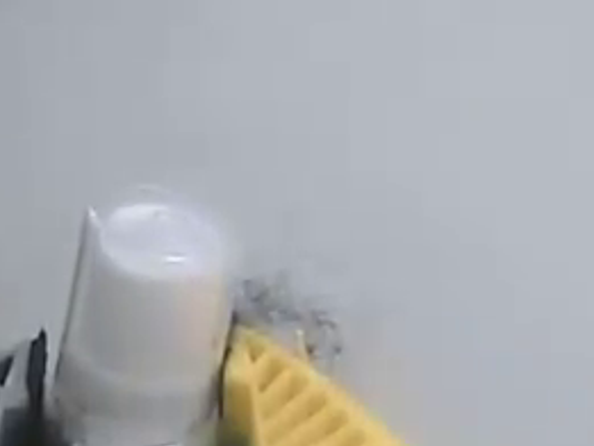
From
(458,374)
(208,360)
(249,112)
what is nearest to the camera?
(208,360)

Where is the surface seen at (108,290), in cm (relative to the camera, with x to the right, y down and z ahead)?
(-2.1, 0.8, 11.6)

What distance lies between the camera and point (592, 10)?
108.1cm

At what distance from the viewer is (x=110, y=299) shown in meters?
0.117

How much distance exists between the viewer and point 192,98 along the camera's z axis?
3.787 ft

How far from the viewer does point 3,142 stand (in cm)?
120.5

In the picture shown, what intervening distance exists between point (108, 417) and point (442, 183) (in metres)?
0.902

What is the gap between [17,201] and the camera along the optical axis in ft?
3.768

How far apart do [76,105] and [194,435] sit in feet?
3.661

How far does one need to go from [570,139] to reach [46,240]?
0.544 m

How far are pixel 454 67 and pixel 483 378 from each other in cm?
34.3

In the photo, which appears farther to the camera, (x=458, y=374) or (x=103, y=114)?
(x=103, y=114)

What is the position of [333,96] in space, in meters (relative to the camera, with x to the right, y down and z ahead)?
(0.038, -0.134, 1.100)

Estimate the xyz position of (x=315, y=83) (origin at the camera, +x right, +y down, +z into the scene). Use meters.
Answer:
(0.019, -0.151, 1.118)

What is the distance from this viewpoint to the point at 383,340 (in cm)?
93.7

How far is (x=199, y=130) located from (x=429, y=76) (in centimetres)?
25.0

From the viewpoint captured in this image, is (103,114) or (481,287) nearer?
(481,287)

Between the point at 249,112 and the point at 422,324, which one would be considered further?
the point at 249,112

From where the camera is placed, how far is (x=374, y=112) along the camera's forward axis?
3.520ft

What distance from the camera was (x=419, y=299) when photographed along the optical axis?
950 mm

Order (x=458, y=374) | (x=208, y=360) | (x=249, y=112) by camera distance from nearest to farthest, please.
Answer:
(x=208, y=360) → (x=458, y=374) → (x=249, y=112)

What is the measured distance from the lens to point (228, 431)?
12.7cm

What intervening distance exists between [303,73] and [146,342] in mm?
1028
